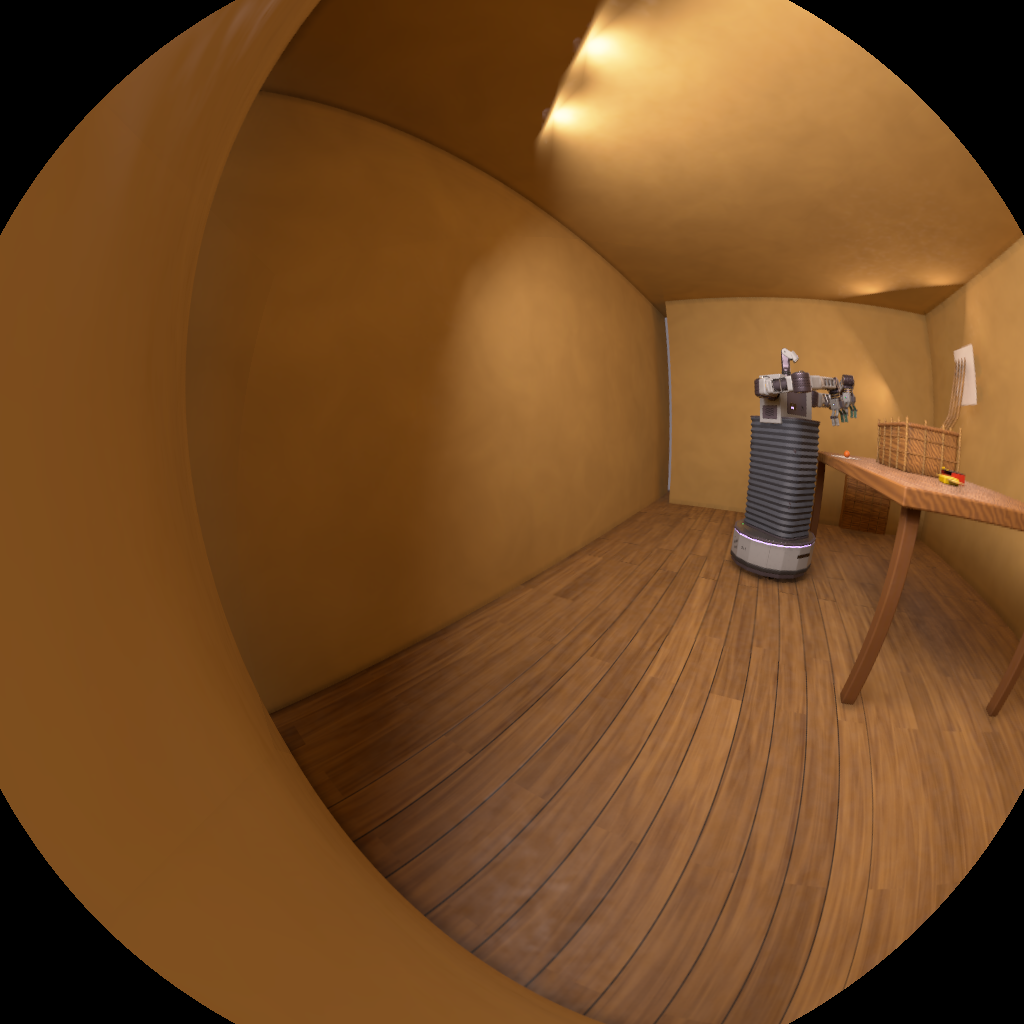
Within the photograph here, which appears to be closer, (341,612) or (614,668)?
(341,612)

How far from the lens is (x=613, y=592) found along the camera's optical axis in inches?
70.94

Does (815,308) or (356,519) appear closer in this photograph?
(356,519)

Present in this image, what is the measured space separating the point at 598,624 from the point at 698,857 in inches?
43.77

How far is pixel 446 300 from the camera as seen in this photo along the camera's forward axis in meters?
1.282

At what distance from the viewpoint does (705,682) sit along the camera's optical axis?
3.396ft

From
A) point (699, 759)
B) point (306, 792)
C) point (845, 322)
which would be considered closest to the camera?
point (306, 792)

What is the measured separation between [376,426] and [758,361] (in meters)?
3.649

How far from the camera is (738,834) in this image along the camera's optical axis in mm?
452

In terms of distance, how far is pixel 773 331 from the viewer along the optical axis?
256.1cm

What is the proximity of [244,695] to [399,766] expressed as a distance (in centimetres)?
75.6

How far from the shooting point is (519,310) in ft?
5.399

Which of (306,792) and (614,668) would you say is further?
(614,668)

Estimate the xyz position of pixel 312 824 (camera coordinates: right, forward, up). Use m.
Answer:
(-0.138, 0.145, -0.217)

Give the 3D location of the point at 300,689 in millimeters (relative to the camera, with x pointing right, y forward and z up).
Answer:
(-760, 989, -638)

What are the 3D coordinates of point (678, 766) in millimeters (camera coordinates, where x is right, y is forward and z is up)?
(462, 717, -707)

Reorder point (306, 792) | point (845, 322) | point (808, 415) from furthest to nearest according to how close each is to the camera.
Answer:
point (845, 322), point (808, 415), point (306, 792)

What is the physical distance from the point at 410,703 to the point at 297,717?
41.6 centimetres

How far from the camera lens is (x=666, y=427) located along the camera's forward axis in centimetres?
403.5

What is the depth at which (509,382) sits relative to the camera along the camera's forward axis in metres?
1.666

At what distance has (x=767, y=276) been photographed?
6.710 feet

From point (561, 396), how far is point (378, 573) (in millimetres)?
1476

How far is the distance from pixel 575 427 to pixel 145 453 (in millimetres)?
2274
